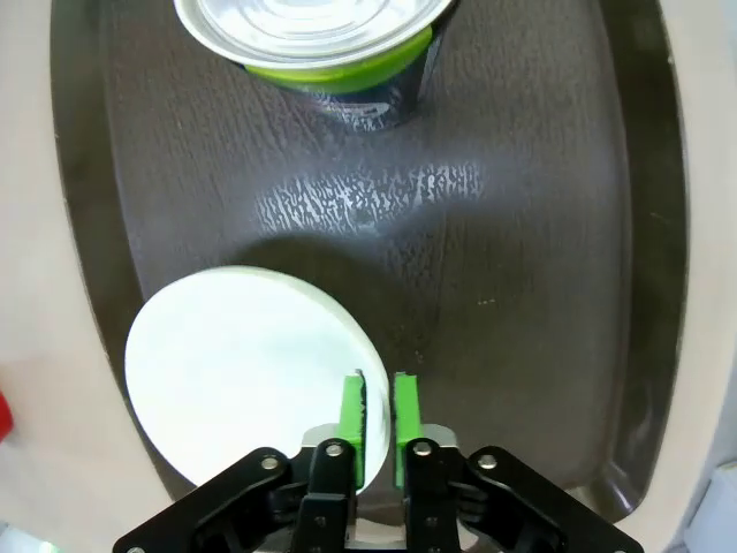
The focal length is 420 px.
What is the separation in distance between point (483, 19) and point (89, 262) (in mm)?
218

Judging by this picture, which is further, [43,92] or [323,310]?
[43,92]

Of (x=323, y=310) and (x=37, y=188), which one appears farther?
(x=37, y=188)

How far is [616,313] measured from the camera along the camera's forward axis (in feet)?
0.595

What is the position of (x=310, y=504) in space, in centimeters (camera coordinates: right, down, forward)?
(-1.3, 4.6, 7.9)

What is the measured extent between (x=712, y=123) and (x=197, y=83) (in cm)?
25.5

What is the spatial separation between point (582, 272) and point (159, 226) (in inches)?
8.09

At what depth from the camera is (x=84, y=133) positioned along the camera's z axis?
0.550 ft

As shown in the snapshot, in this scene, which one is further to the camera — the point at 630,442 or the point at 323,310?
the point at 630,442

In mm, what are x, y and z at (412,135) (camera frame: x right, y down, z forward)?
(16, -63, 167)

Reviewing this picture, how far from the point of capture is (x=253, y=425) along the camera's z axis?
171mm

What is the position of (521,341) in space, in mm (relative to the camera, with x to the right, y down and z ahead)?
(70, 27, 190)

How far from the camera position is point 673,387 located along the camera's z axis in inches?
6.58

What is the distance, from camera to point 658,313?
168mm

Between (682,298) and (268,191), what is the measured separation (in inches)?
7.68

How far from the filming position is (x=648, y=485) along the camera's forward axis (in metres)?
0.185

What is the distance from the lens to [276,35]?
2.16 inches

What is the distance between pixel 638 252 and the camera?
6.67 inches

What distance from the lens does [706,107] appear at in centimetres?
14.8

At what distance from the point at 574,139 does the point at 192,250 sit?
0.605 ft

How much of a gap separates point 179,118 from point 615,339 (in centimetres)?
23.9
